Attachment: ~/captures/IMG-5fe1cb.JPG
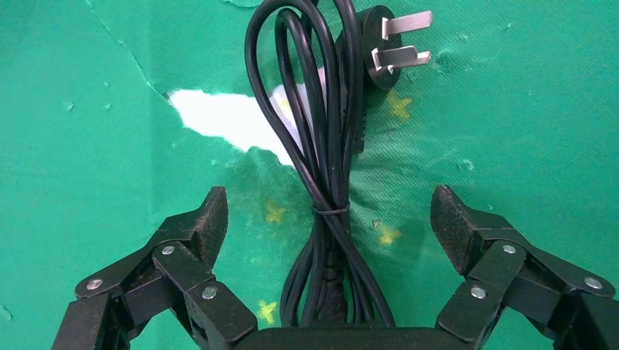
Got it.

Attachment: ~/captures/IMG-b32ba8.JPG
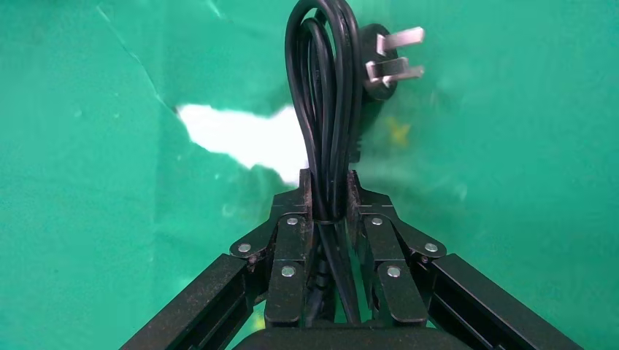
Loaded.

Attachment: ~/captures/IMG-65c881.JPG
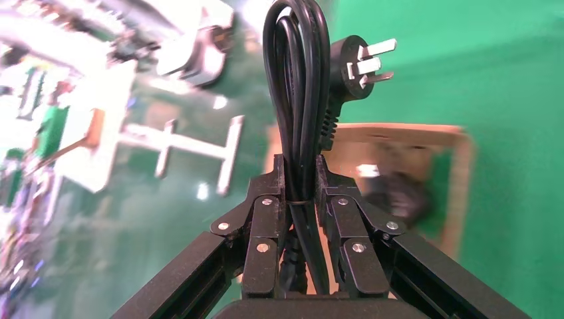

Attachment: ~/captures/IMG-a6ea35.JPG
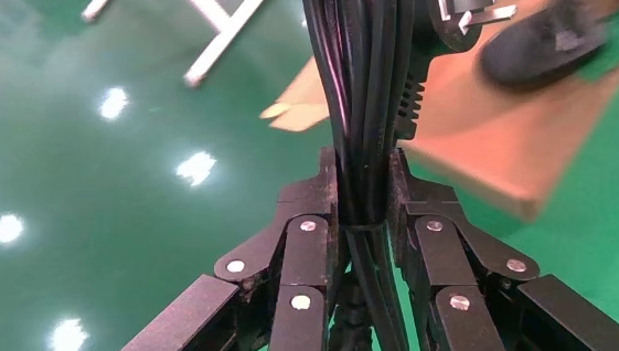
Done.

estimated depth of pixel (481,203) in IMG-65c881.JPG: 273mm
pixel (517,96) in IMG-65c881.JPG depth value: 268mm
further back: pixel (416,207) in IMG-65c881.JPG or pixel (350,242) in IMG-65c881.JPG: pixel (416,207) in IMG-65c881.JPG
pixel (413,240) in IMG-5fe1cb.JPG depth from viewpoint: 171mm
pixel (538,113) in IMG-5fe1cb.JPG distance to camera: 151mm
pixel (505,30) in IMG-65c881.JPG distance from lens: 283mm
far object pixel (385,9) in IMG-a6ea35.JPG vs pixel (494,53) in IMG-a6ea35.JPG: pixel (494,53) in IMG-a6ea35.JPG
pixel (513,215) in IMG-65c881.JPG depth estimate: 255mm
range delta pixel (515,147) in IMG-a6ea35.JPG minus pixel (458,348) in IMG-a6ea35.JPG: 316mm
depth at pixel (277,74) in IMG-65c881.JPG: 148mm
